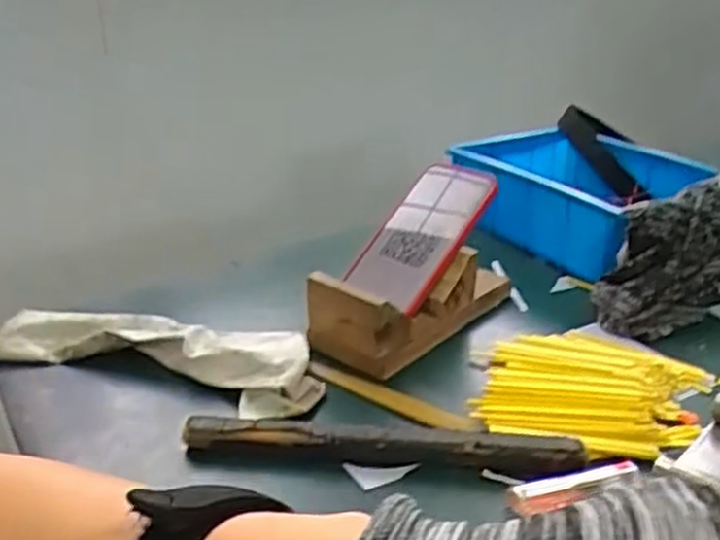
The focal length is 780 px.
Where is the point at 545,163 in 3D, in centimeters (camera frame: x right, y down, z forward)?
(23.3, -13.3, 97.9)

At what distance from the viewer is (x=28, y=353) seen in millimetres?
608

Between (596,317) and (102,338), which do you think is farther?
(596,317)

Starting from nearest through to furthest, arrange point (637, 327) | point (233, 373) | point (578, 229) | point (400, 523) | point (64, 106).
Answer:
1. point (400, 523)
2. point (233, 373)
3. point (637, 327)
4. point (578, 229)
5. point (64, 106)

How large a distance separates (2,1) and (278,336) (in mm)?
536

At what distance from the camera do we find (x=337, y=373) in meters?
0.597

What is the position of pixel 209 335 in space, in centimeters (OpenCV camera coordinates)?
(-11.7, 5.1, 60.2)

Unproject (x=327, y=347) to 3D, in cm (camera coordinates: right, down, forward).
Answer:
(-2.6, 6.2, 62.4)

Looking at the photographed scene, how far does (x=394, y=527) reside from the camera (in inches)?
7.00

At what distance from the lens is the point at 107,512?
8.58 inches

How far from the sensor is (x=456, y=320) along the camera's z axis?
0.669m

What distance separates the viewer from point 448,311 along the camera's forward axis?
65.3 centimetres

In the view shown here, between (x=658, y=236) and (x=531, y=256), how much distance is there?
145mm

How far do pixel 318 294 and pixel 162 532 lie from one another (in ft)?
1.343

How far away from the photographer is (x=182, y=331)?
1.993ft

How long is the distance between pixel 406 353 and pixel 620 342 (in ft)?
0.605

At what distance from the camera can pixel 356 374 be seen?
0.600 metres

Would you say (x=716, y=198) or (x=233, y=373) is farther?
(x=716, y=198)

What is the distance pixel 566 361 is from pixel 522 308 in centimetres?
12.8

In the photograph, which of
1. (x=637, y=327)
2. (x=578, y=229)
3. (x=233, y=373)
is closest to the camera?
(x=233, y=373)

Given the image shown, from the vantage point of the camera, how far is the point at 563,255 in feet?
2.579

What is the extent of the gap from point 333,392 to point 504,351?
0.462 feet

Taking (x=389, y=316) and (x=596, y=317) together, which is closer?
(x=389, y=316)
